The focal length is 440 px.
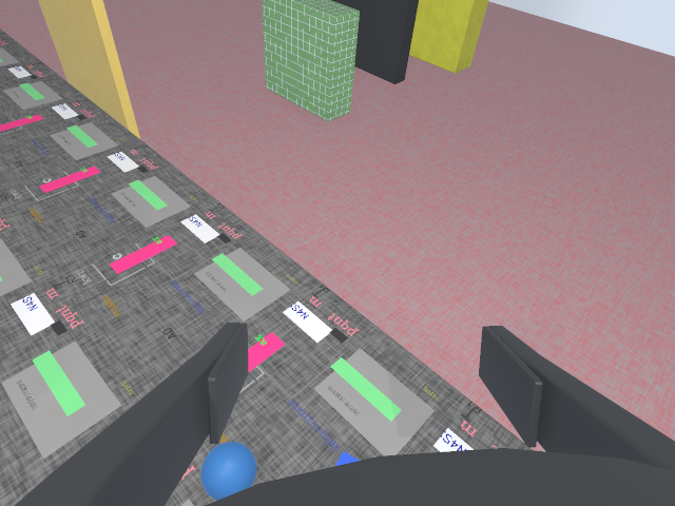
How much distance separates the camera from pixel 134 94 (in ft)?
7.654

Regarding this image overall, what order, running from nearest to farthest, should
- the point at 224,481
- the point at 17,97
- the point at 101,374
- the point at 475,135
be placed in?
the point at 224,481
the point at 101,374
the point at 17,97
the point at 475,135

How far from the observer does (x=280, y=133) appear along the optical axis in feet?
7.059

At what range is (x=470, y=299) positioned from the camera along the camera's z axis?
147.0 centimetres

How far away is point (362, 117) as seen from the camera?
2.326 meters

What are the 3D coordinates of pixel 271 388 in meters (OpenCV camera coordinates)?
(-0.063, 0.130, 0.423)

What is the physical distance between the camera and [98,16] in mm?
1536

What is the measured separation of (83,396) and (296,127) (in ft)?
6.420

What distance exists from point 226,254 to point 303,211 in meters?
1.203

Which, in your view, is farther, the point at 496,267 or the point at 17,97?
the point at 496,267

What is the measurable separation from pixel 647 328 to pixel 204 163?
1.777m

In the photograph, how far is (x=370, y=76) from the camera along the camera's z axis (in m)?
2.711

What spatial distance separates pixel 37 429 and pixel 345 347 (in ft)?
0.933

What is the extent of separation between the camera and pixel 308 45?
6.899 feet

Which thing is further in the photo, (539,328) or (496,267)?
(496,267)

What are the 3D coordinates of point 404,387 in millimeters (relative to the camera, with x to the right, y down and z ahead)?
(66, 132, 434)

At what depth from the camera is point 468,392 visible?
1225 millimetres
